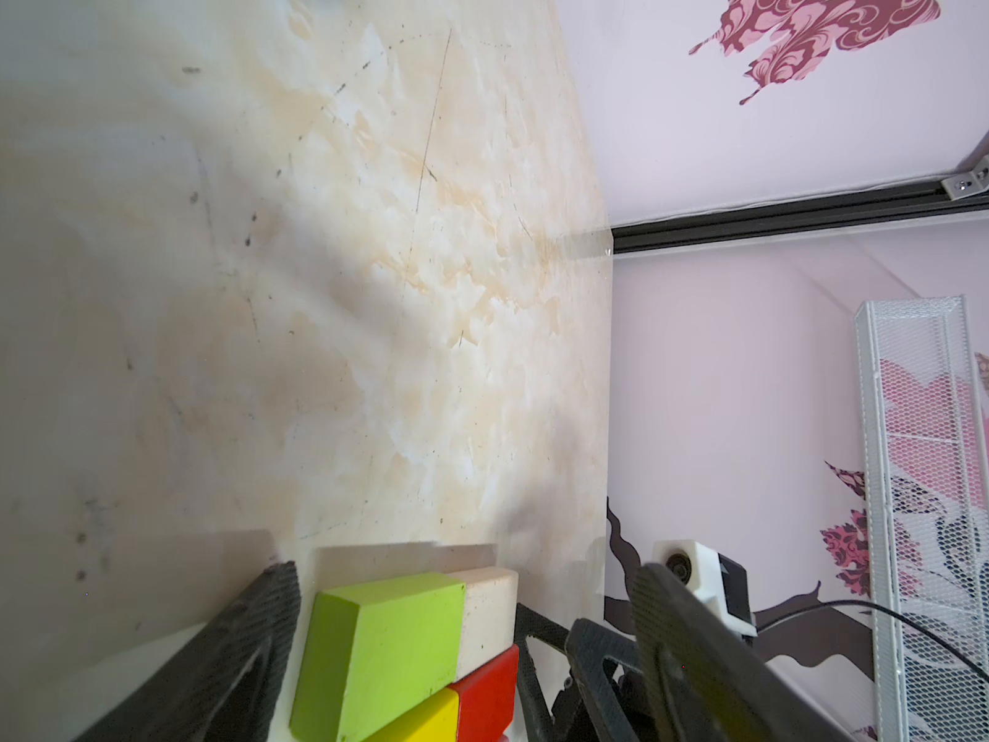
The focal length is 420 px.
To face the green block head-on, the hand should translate 1.8 centimeters to the left and 1.7 centimeters down.
